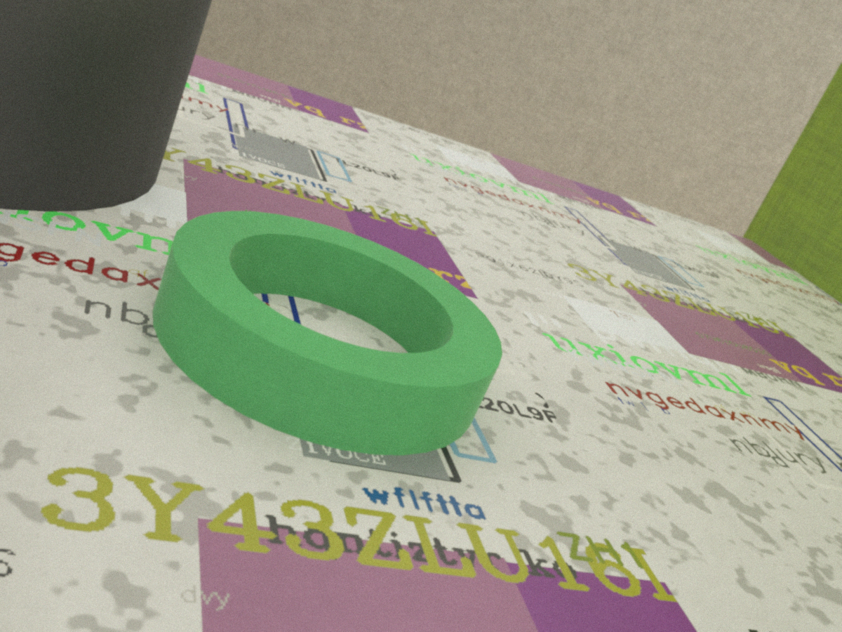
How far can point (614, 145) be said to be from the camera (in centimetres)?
296.4

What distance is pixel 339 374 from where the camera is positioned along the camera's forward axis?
232 millimetres

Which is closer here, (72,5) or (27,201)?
(72,5)

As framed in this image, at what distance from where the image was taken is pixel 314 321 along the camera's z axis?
0.309 metres

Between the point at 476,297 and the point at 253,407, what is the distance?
175mm

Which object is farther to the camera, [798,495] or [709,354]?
[709,354]

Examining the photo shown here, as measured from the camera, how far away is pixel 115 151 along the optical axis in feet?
1.034

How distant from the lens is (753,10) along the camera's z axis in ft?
8.928

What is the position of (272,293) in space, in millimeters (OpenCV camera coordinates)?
(-54, -8, 315)

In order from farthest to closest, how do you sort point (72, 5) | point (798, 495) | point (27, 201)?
point (798, 495), point (27, 201), point (72, 5)

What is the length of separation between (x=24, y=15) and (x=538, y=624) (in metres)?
0.230

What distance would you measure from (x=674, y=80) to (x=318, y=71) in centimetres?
128.5

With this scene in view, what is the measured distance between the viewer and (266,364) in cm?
23.3

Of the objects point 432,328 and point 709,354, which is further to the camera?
point 709,354

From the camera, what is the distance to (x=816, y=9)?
2664 mm

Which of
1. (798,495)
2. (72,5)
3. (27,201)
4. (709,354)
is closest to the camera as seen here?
(72,5)

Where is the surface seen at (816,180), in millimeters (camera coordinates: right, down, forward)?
(347, -119, 764)

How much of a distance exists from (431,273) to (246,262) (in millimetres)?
70

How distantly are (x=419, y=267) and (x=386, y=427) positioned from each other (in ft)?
0.320

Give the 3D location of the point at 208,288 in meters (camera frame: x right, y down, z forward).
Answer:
(-0.060, -0.008, 0.244)

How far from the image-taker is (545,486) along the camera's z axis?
26.7 centimetres

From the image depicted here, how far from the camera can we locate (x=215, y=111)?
0.506m

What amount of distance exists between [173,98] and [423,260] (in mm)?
135
